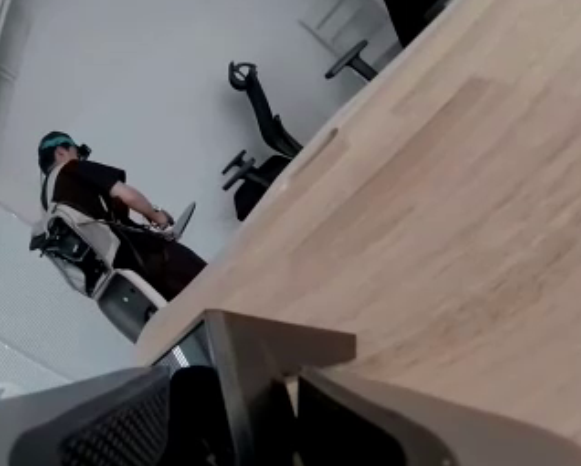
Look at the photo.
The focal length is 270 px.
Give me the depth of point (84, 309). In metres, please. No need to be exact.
1.85m.
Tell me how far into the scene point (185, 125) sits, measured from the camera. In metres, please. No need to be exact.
1.80m or so.
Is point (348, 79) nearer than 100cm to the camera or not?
no
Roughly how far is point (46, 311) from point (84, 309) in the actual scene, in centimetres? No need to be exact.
Looks like 32cm.
